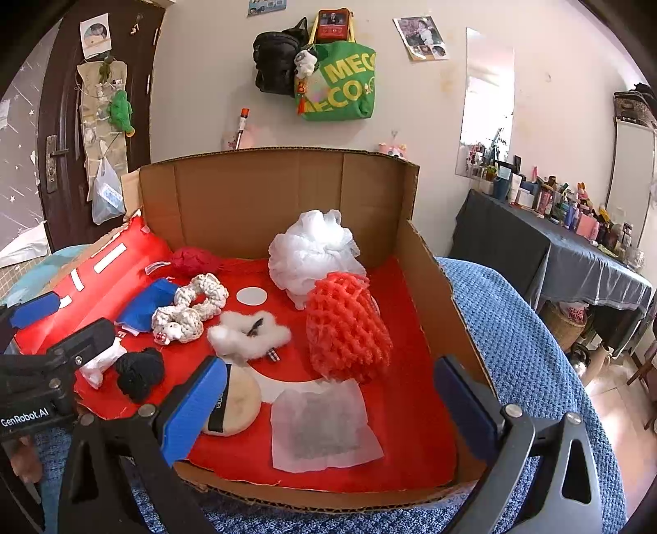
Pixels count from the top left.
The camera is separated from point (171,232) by 0.292 metres.
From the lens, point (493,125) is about 0.864 metres away.
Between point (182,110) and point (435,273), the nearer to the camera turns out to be point (435,273).
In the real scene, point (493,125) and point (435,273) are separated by 1.287 metres, point to point.
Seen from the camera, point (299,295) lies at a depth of 0.230 metres.
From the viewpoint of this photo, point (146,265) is 0.258 metres away.
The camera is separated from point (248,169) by 0.250 metres.
